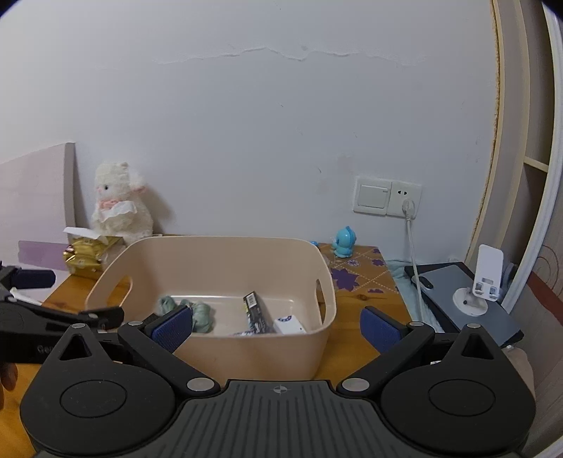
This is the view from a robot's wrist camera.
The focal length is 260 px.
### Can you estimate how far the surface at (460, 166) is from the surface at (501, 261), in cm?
27.5 cm

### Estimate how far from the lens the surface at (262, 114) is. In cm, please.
53.2 cm

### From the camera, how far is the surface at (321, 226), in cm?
65.6 cm

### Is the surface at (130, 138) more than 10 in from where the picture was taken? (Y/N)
Y

